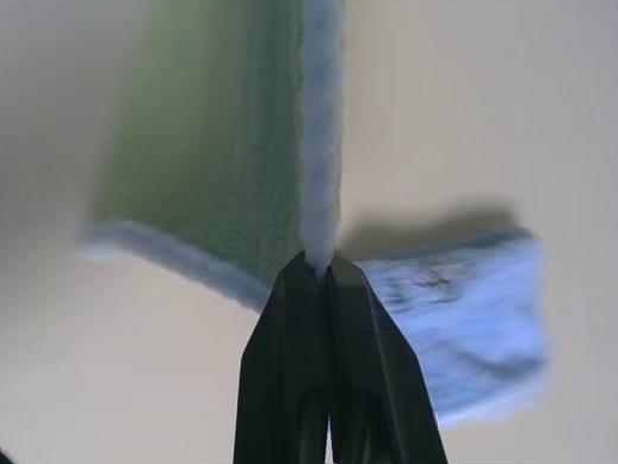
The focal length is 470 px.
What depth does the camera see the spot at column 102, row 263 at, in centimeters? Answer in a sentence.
The depth is 25.0 centimeters.
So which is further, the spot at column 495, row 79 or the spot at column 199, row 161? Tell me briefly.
Farther: the spot at column 495, row 79
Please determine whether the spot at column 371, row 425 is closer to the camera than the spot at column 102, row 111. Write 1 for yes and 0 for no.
1
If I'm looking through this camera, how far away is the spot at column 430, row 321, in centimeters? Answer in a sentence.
I'd estimate 28.7 centimeters.
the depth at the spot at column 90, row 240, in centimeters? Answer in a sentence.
I'd estimate 24.5 centimeters.
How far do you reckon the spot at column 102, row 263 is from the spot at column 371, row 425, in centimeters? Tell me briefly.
Somewhere around 20.9 centimeters.
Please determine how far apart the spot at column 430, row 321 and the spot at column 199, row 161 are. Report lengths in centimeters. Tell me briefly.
Around 16.5 centimeters, point to point.
